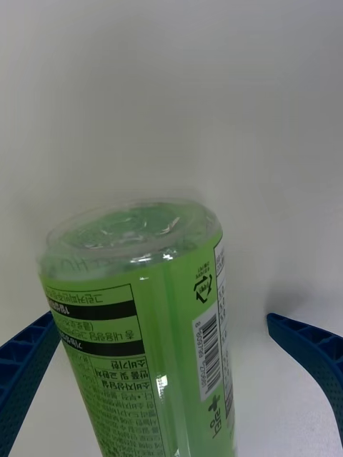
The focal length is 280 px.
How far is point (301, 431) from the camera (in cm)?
15.8
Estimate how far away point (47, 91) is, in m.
0.12
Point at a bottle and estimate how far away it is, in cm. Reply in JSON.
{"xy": [143, 315], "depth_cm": 7.3}
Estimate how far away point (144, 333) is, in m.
0.07
